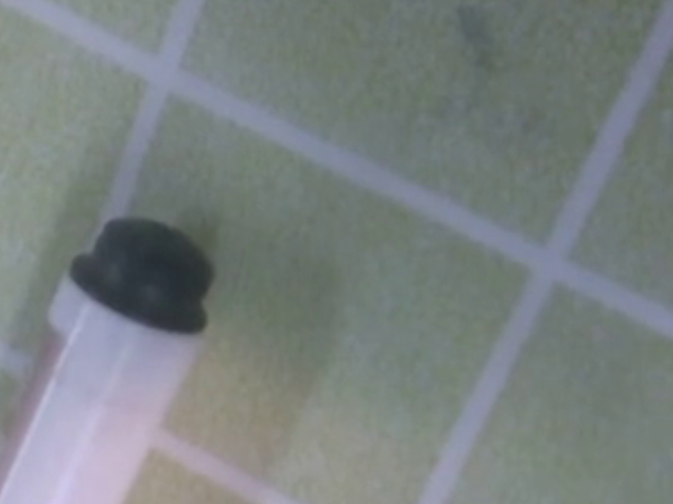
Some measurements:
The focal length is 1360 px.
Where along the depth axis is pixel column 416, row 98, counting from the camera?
approx. 15.2 cm
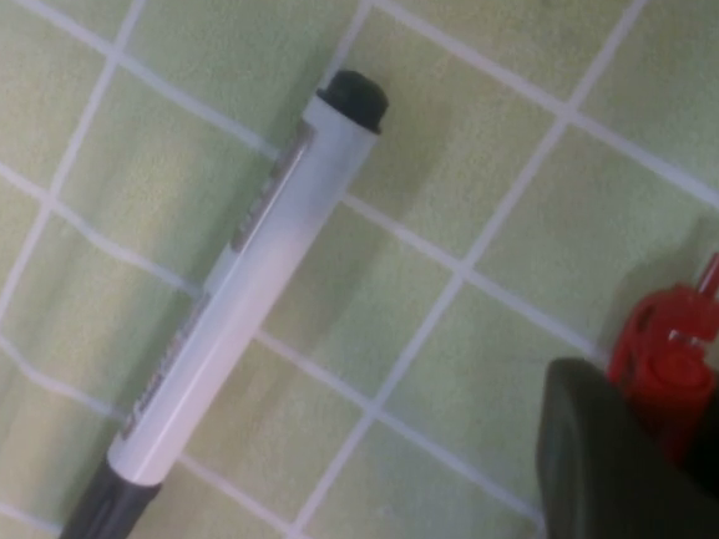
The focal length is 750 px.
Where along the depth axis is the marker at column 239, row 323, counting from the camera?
approx. 17.2 cm
